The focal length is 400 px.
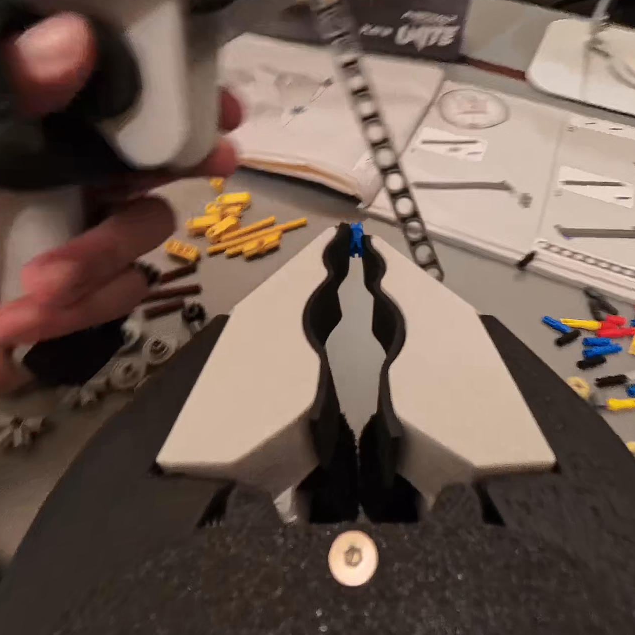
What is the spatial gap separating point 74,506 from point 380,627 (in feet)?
0.153

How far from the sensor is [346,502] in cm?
19.9

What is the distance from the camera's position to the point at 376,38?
383mm

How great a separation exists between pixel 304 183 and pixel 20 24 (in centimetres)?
22.0

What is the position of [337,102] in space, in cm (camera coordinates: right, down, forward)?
(2.1, -19.6, 34.5)

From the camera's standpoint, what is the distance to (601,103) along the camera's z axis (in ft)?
1.092

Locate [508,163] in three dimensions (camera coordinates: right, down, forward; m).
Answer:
(0.156, -0.126, 0.299)

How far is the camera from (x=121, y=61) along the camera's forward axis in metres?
0.111

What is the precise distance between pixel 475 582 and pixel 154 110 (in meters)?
0.131

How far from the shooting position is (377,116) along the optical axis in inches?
5.50

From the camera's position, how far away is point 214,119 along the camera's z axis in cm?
13.5

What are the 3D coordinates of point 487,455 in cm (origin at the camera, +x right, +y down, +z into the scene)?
(2.8, 2.2, 6.5)

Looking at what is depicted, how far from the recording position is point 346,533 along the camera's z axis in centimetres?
5.5

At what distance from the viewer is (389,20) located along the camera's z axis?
365mm

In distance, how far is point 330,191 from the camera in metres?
0.304
